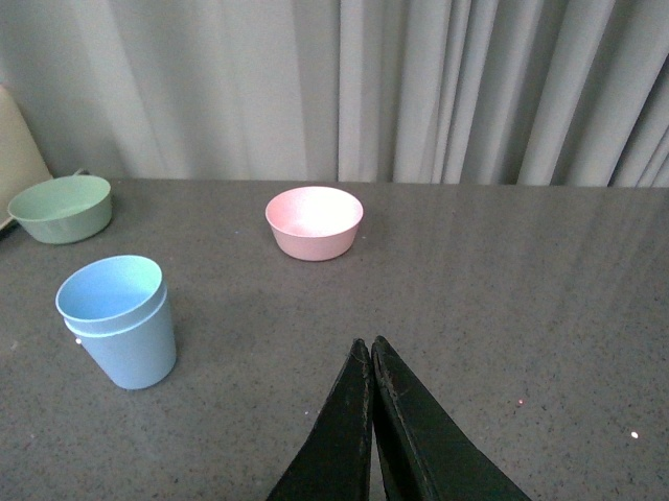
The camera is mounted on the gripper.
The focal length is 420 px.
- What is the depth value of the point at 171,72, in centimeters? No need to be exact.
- around 60 centimeters
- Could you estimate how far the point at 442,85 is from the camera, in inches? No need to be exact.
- around 23 inches
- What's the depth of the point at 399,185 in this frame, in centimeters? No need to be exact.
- around 70 centimeters
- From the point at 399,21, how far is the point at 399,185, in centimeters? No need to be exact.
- around 24 centimeters
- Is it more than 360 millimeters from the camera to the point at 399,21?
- yep
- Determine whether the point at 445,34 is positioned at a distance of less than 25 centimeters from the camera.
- nope
